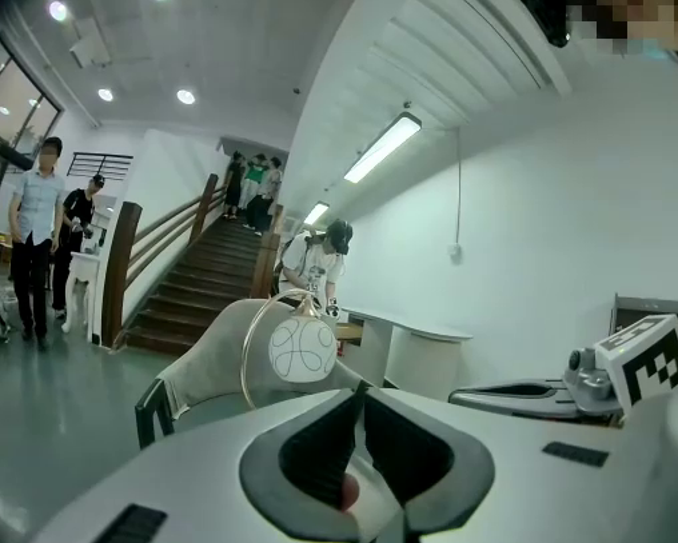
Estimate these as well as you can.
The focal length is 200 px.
Query: Tell me the distance from the viewpoint to the surface at (473,256). Report lengths in cm.
Result: 123 centimetres.
Query: Say the depth of the surface at (454,283). Report lengths in cm.
Result: 134 centimetres.
Query: Any idea how far the surface at (467,399) is from the surface at (473,256) in cm?
Result: 140 centimetres.
Query: How far from the camera would you say the surface at (467,399) is in cm?
Result: 12 centimetres.
